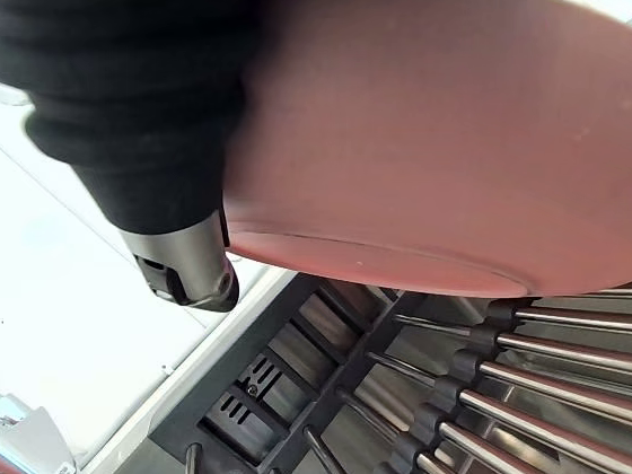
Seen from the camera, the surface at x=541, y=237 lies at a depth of 0.079 m.
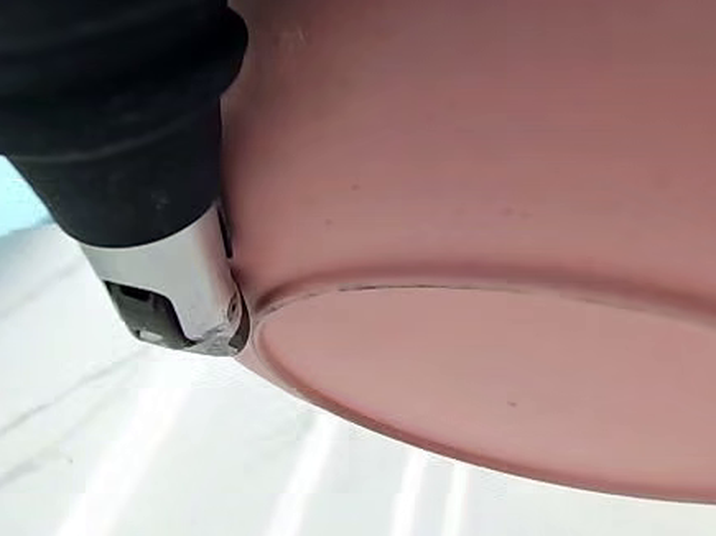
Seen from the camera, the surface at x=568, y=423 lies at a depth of 0.138 m.
